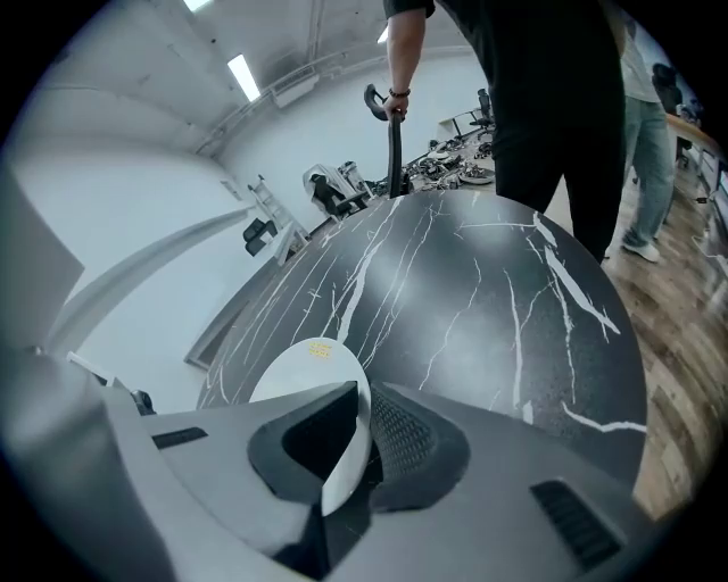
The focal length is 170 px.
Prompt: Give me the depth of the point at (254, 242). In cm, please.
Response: Roughly 185.9 cm.

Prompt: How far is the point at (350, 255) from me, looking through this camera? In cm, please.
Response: Estimated at 30.5 cm.

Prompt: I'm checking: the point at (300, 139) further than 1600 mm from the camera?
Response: yes

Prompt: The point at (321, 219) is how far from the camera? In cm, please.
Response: The camera is 385.2 cm from the point at (321, 219).

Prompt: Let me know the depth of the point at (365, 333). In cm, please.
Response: I'd say 16.7 cm.

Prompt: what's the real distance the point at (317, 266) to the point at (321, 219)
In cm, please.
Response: approx 401.6 cm

